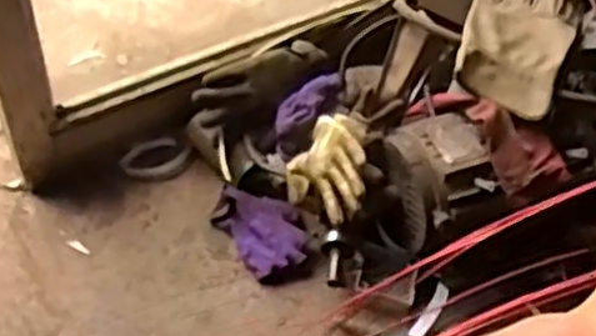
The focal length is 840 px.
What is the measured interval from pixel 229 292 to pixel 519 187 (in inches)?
14.87

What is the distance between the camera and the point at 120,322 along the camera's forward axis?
1.045m

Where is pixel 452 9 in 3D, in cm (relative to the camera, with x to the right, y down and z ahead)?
(19.3, -19.8, 104.6)

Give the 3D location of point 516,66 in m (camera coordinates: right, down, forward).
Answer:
(0.262, -0.122, 1.007)

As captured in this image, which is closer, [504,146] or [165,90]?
[504,146]

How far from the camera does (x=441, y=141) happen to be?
1006mm

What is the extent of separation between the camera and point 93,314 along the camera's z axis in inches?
41.02

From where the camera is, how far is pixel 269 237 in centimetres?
107.0

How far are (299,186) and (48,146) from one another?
1.070 feet

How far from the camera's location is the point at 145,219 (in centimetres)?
111.1

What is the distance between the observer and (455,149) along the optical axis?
100.6 centimetres

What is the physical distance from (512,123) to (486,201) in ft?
0.317

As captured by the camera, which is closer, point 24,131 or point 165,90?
point 24,131

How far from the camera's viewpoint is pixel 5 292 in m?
1.034

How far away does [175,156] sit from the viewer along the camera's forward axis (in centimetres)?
116.7

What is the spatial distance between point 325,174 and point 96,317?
0.332 metres

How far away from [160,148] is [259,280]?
24.3cm

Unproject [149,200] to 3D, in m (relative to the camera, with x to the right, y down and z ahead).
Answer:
(-0.198, 0.043, 1.121)

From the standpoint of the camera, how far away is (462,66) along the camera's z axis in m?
0.975

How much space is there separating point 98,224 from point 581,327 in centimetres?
87.2
